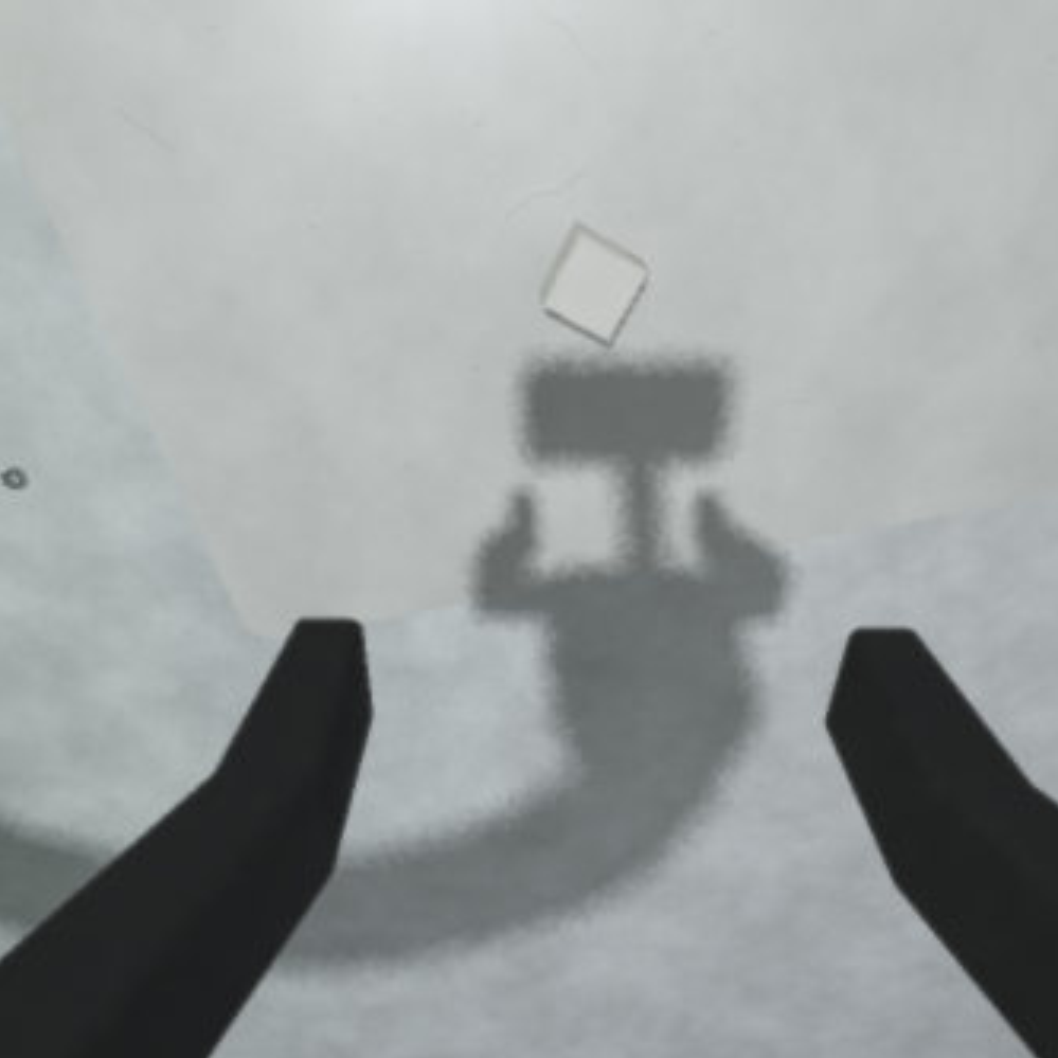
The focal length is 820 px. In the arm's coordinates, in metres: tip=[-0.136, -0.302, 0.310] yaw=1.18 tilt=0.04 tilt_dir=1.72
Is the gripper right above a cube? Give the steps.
Cube: at (592, 281)
Where the gripper would land: (535, 258)
Gap right in the image ≈ 0.022 m
Gap up in the image ≈ -0.003 m
Image right, in the arm's axes = (cos(yaw), sin(yaw)) = (cos(1.18), sin(1.18)) = (0.381, 0.925)
Image up, in the arm's axes = (-sin(yaw), cos(yaw)) = (-0.925, 0.381)
Move = gap right × image right + gap up × image up = 0.022 × (0.381, 0.925) + (-0.003) × (-0.925, 0.381) = (0.011, 0.019) m
Goal = tip + move = (-0.136, -0.302) + (0.011, 0.019) = (-0.125, -0.283) m
Length of the move = √(0.011² + 0.019²) = 0.022 m
Lined up (within 0.02 m)? 0.022 ≥ 0.02, so no
